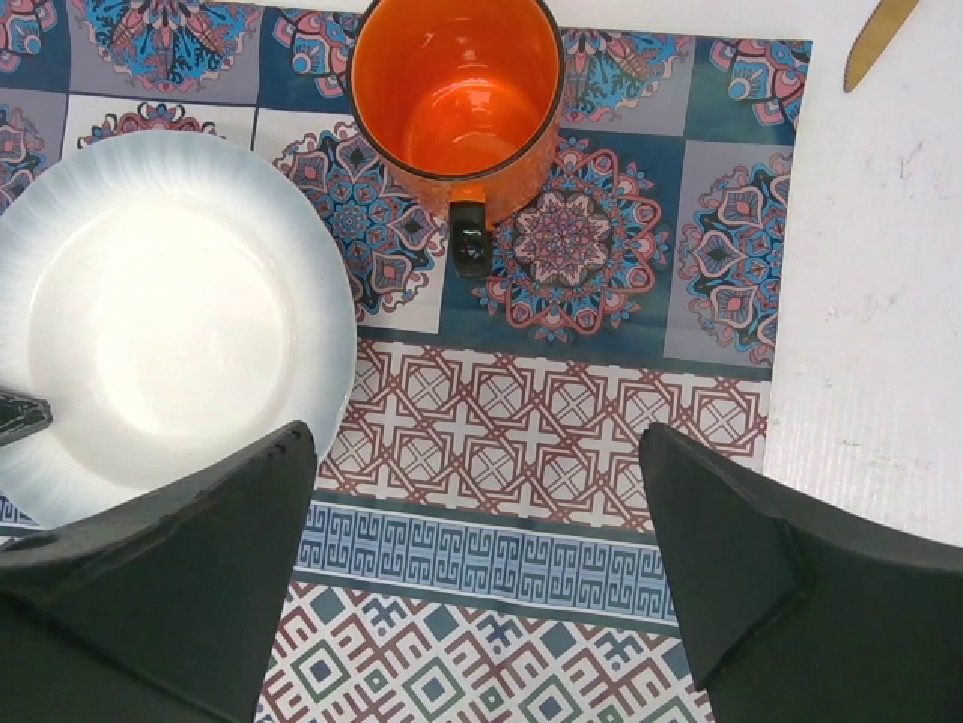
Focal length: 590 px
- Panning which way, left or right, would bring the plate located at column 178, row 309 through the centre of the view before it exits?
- Left.
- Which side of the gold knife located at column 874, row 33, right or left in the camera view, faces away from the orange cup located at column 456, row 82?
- Right.
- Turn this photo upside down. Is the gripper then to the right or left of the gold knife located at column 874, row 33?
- Right.
